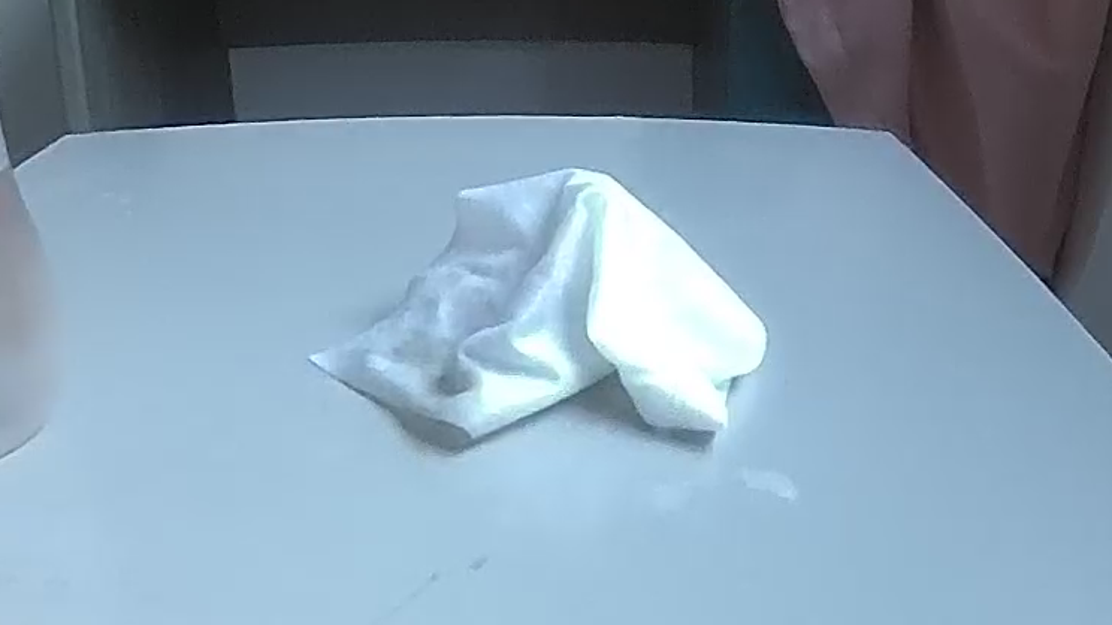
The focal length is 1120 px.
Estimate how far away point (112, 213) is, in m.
0.430
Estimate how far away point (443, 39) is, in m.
1.663
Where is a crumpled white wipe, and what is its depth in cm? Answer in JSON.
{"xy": [552, 307], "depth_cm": 25.0}
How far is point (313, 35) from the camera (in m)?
1.675
